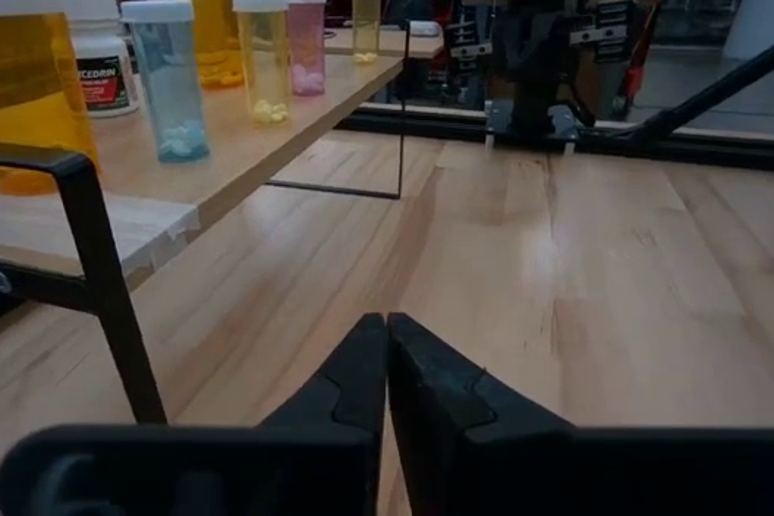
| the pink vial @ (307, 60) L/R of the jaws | Left |
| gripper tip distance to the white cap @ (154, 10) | 15.6 centimetres |
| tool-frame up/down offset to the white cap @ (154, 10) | 8.2 centimetres up |
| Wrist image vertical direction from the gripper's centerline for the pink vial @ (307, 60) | Up |
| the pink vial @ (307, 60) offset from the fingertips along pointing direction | 23.5 centimetres |
